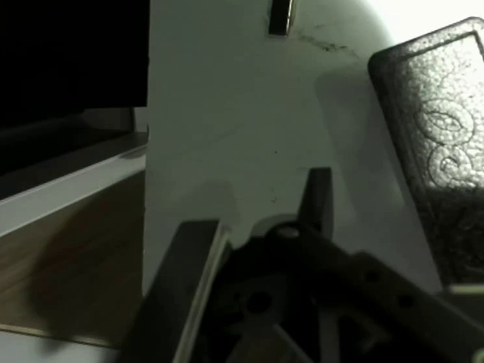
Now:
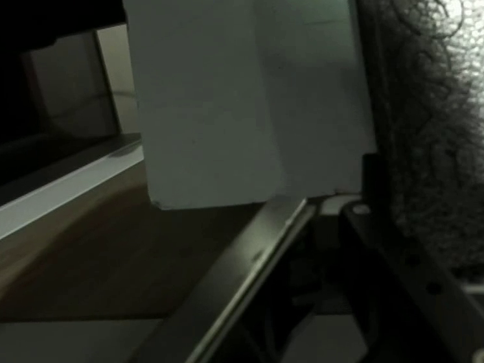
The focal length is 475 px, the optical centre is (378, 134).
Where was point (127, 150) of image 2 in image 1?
[136, 153]
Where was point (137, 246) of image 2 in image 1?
[130, 266]
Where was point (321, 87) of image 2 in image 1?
hidden
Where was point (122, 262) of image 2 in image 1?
[113, 281]
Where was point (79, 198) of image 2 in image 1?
[84, 200]
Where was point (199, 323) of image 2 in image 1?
on the gripper
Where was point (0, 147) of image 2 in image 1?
[19, 129]
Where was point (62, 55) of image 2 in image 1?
hidden
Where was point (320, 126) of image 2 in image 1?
hidden
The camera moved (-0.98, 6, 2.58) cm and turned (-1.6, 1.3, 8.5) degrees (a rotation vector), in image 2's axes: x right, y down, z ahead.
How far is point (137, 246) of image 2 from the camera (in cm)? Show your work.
Match in image 1: (130, 266)
Lens distortion: small
Without the rotation = (130, 266) rotated by (1.6, -1.3, -8.5) degrees = (140, 289)
Shift in y = 289 - 246 = 43 px
Pixels from centre = 289 - 134 = 155 px
Depth = (focal length * move down - pixels from centre * move ahead) / shift = (475 * 6 - 155 * 2.58) / 43 = (2850 - 399.9) / 43 = 2450.1 / 43 = 57.0 cm
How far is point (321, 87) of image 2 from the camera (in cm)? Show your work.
Match in image 1: hidden, so can't triangulate
Depth: about 19.9 cm
